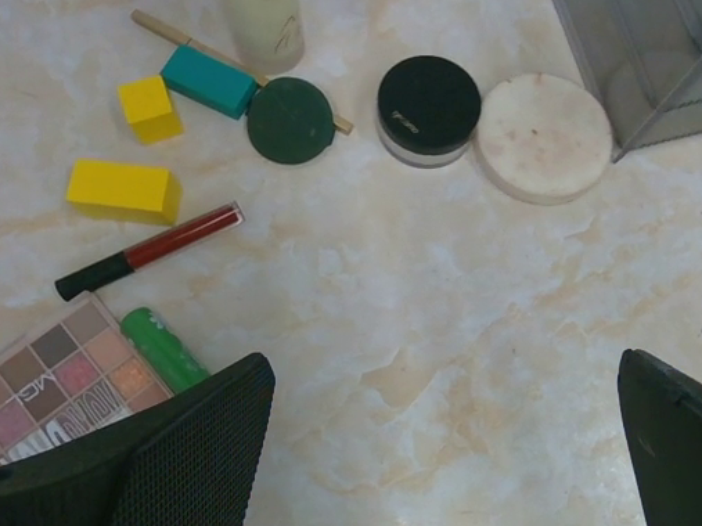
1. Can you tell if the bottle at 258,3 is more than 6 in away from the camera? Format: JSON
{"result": true}
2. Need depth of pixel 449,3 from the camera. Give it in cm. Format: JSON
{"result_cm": 40.6}
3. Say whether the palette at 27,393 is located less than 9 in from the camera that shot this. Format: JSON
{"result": false}
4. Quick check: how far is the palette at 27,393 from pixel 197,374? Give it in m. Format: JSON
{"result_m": 0.086}
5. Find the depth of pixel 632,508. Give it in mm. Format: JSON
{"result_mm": 311}
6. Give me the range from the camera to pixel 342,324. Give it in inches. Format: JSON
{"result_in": 13.6}
